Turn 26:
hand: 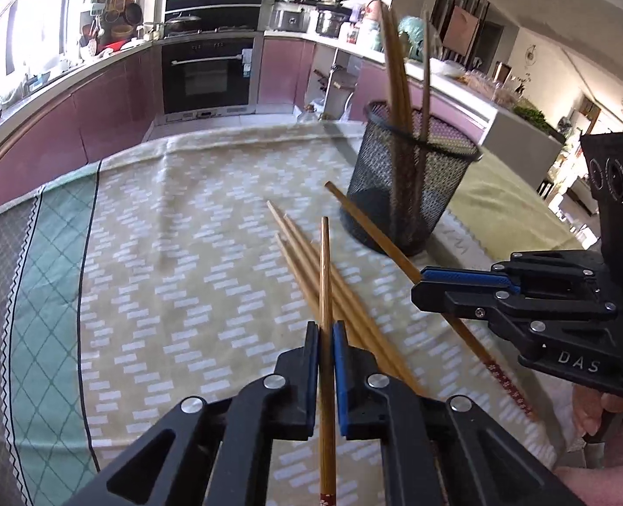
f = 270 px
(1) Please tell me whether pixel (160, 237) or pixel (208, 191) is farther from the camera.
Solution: Pixel (208, 191).
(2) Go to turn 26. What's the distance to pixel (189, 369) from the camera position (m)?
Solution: 0.124 meters.
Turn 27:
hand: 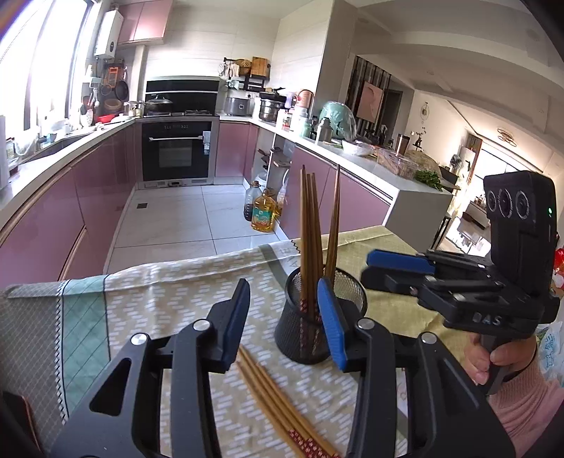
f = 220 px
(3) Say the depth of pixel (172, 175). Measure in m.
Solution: 2.087 meters.
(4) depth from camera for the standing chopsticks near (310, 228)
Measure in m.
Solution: 0.238 meters.
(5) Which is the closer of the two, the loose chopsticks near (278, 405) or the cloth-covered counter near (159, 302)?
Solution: The loose chopsticks.
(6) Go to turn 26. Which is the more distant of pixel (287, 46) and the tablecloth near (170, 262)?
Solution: Pixel (287, 46).
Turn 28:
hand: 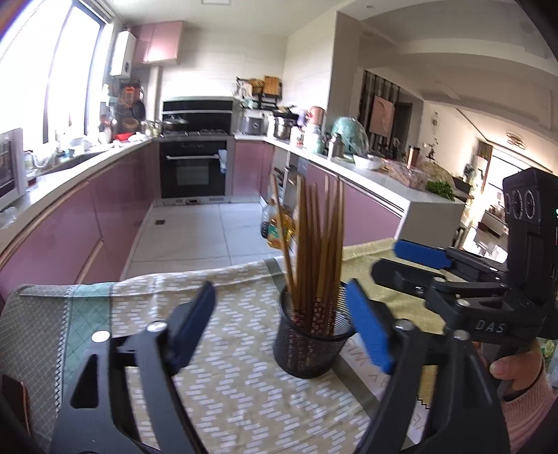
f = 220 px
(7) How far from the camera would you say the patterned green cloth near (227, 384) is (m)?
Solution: 0.187 meters.
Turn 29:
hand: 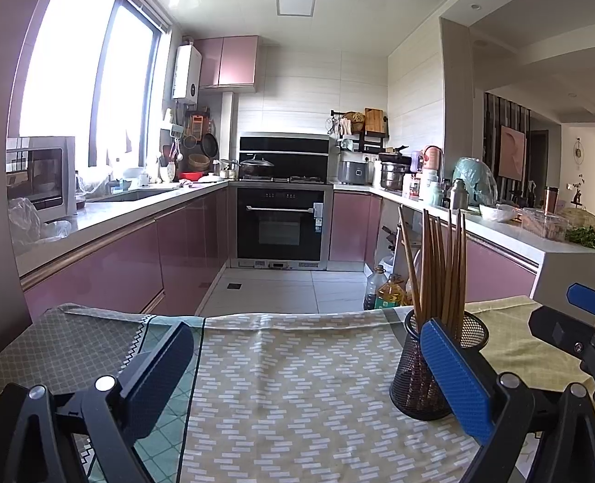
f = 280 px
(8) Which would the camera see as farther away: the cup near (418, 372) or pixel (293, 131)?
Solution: Pixel (293, 131).
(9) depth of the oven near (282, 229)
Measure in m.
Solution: 2.490 meters.
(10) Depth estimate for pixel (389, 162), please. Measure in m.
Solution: 2.102 meters.
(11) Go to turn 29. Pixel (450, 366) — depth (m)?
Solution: 0.081 meters.
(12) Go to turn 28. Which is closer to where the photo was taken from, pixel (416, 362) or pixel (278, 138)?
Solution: Pixel (416, 362).
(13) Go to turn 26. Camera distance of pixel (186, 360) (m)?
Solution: 0.128 meters.
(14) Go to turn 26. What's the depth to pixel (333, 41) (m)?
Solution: 1.258 meters.
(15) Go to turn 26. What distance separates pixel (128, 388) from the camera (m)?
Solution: 0.108 meters.
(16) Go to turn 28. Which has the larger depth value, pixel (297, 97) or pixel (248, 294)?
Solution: Pixel (297, 97).
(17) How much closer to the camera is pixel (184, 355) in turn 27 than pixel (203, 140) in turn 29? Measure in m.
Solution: 2.558 meters.
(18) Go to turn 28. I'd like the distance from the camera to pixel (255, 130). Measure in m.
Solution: 2.294 meters.
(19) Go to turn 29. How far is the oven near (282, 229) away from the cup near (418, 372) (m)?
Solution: 2.284 meters.
